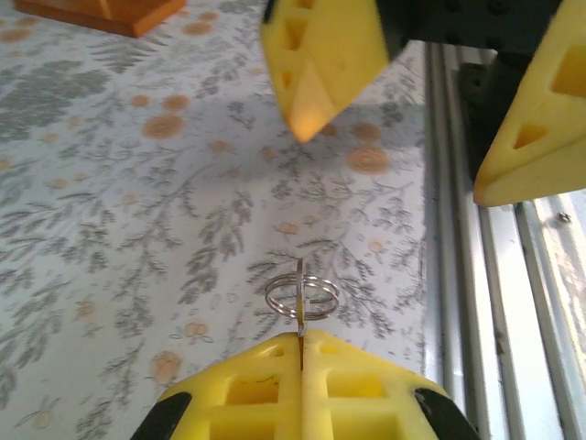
Along the optical axis, what's the offset from the point at (533, 331) to the point at (324, 159)? Answer in a sentence.
Answer:
Subtracting the depth of the point at (533, 331) from that of the point at (324, 159) gives 9.7 cm.
Along the optical axis, what's the offset from the point at (352, 392) to the point at (553, 258)? Answer in a sentence.
Answer:
Subtracting the depth of the point at (352, 392) from that of the point at (553, 258) gives 19.0 cm.
I'm checking: the point at (349, 206) further than 47 cm from the camera? Reply YES or NO.
Answer:
NO
Is the point at (491, 270) less than 19 cm from the camera? Reply YES or NO.
Answer:
NO
What is the depth value of the point at (168, 240)? Answer in a sentence.
Answer:
The z-distance from the camera to the point at (168, 240) is 26.8 cm.
